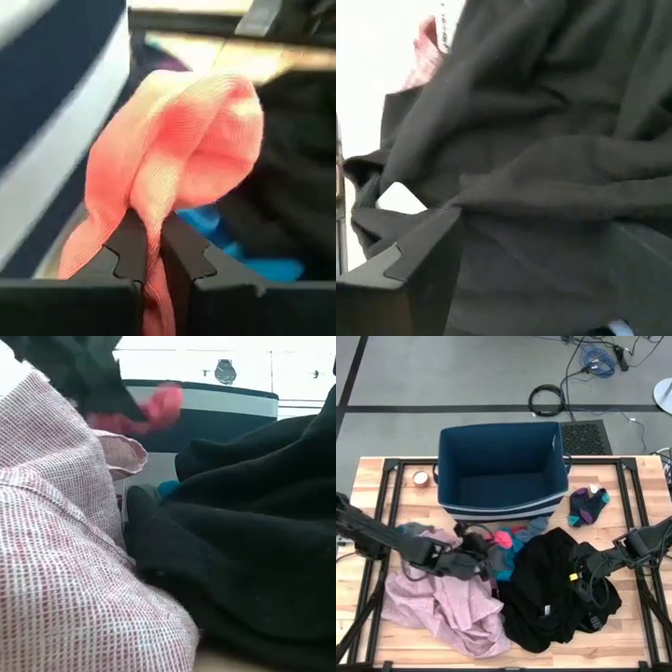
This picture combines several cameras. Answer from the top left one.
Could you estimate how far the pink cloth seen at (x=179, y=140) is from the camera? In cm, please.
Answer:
9.7 cm
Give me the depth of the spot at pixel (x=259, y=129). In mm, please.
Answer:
110 mm
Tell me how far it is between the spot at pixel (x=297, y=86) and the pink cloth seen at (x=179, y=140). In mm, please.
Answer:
221 mm
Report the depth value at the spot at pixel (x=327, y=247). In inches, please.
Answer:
7.4 in
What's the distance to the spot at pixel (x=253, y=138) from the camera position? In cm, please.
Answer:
11.0 cm
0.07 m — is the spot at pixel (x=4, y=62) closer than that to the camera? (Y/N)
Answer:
N
